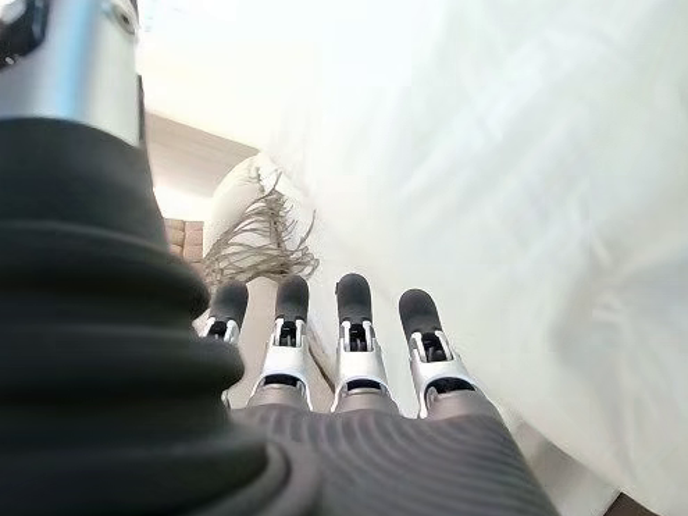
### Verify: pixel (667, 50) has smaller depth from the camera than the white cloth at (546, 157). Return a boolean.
true

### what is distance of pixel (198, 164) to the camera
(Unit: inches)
103.7 in

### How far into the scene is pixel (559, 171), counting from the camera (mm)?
364 mm

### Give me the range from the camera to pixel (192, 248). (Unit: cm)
147.4 cm

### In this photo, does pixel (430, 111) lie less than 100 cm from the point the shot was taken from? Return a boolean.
true

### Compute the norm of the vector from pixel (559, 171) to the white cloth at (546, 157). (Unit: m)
0.018 m

